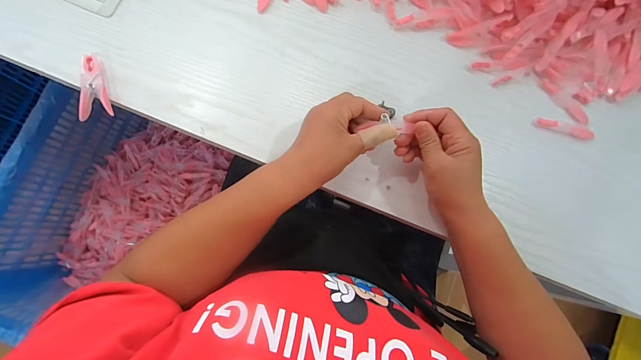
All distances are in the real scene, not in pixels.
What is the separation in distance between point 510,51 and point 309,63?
0.25 metres

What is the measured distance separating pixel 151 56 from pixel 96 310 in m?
0.29

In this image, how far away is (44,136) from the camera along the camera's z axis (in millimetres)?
688

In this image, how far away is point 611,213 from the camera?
0.37 metres

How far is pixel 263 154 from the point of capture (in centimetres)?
36.9

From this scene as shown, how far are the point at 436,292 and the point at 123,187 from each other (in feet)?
2.70

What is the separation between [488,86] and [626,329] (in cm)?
92.3

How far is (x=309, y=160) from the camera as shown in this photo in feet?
0.97

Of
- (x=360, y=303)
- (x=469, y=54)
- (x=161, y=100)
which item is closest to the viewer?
(x=360, y=303)

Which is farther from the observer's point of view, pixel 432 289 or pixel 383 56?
pixel 432 289

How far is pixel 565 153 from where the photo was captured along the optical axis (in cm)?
38.1

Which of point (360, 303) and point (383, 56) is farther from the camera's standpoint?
point (383, 56)

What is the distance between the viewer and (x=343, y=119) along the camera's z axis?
30.2cm

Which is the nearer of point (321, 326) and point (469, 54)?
point (321, 326)

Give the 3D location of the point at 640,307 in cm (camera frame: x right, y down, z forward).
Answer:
(37.5, 14.9, 36.0)

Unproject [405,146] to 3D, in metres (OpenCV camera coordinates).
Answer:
(0.093, -0.037, 0.336)

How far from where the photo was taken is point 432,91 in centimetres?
39.4

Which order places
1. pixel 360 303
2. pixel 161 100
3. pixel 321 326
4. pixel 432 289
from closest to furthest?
pixel 321 326 < pixel 360 303 < pixel 161 100 < pixel 432 289

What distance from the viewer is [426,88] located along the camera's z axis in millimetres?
393

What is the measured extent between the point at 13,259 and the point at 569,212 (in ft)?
3.63

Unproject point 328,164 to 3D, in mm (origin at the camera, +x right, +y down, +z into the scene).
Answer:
(8, -15, 299)

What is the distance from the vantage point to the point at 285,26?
39.4 centimetres

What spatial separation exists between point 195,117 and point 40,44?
0.21m
